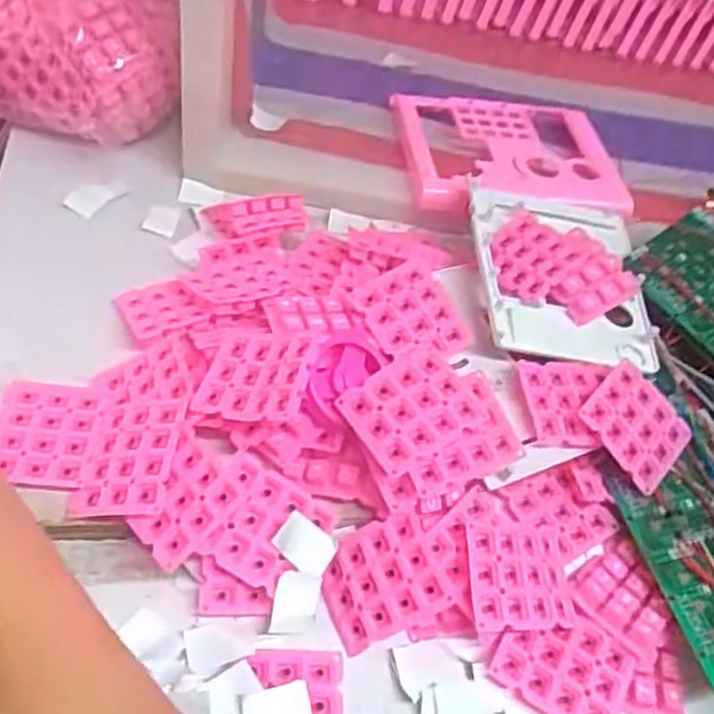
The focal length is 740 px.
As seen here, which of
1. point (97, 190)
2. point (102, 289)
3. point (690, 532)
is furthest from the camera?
point (97, 190)

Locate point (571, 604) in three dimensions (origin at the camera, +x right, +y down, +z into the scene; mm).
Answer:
(105, 122, 364)

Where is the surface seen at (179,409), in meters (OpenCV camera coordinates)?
(-0.088, 0.026, 0.366)

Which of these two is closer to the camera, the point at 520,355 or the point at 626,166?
the point at 520,355

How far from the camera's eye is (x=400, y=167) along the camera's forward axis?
0.54 meters

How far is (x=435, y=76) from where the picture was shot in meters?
0.66

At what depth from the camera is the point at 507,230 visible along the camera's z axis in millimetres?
473

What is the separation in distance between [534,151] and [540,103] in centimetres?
8.6

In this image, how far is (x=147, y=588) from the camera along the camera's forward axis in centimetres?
35.4

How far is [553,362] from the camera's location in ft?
1.36

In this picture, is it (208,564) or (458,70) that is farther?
(458,70)

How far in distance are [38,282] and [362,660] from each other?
0.29m

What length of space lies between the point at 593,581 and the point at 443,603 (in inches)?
3.42

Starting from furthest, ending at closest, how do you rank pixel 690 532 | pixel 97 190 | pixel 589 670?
pixel 97 190 → pixel 690 532 → pixel 589 670

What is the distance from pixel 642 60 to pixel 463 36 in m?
0.18

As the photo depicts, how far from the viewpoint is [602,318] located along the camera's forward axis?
1.487ft

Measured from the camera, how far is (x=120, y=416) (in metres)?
0.37

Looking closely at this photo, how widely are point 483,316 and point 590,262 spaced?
0.08 m

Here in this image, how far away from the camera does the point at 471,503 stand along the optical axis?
1.228 feet

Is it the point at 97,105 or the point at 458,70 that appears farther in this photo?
the point at 458,70

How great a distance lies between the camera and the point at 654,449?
0.40 meters

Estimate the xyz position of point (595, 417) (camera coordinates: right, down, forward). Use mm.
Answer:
(127, 32, 394)

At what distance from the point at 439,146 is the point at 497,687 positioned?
0.39m
